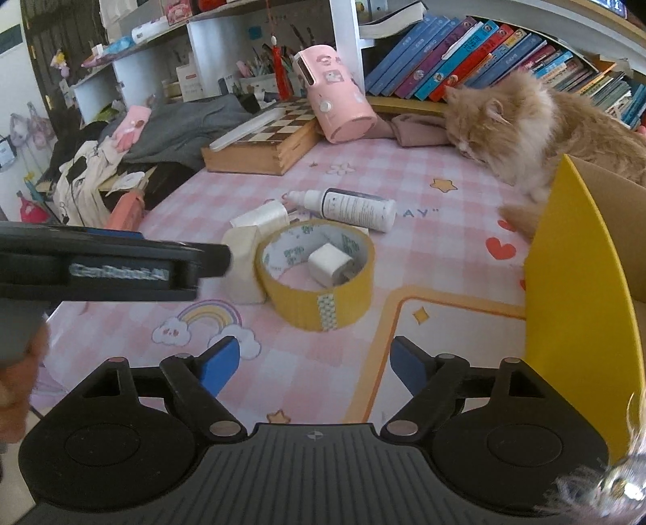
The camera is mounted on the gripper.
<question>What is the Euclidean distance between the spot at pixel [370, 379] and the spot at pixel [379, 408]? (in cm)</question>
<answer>Approximately 2.3 cm.</answer>
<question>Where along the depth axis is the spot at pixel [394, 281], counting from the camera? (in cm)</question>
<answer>Approximately 24.9 cm.</answer>
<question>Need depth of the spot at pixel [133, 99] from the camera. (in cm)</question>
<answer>Approximately 80.0 cm.</answer>
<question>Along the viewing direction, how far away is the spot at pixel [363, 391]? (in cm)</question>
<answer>Approximately 18.5 cm.</answer>
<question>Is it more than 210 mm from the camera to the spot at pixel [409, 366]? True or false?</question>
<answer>False.</answer>
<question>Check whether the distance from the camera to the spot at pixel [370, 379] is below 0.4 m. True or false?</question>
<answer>True.</answer>
